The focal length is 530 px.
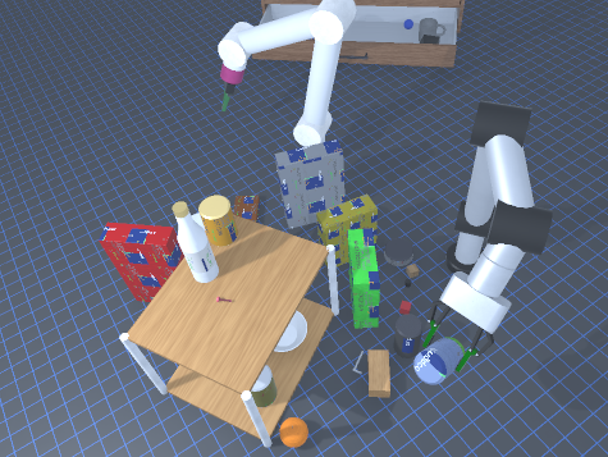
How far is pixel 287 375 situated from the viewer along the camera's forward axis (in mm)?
1359

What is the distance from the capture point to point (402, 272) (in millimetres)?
1541

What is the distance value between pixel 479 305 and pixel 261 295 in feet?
1.516

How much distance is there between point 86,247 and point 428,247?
1.086m

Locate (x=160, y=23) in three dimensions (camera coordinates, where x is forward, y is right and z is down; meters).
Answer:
(2.567, -0.699, -0.997)

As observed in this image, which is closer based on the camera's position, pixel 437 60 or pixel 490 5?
pixel 437 60

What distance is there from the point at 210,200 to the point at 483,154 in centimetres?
60.5

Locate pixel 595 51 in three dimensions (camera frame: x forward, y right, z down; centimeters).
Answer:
(212.1, 116.9, -70.7)

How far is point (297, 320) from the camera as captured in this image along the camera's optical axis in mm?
1439

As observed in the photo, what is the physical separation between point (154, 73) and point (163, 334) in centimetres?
151.6

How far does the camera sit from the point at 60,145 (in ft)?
6.715

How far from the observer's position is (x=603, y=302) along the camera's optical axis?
1424 mm

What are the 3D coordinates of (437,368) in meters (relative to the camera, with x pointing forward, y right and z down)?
(1.024, 0.258, 0.271)

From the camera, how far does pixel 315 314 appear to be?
1465 millimetres

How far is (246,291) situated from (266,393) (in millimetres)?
265

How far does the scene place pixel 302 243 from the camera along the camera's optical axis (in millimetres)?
1259

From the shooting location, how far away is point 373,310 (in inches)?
53.79

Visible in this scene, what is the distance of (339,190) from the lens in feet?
5.251

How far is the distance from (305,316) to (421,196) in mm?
576
